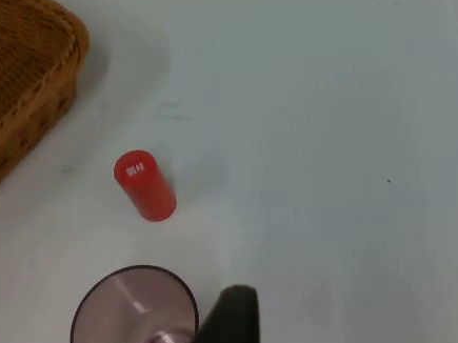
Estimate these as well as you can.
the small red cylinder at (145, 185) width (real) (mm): 28
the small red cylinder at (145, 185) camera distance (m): 0.436
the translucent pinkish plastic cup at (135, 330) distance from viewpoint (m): 0.420
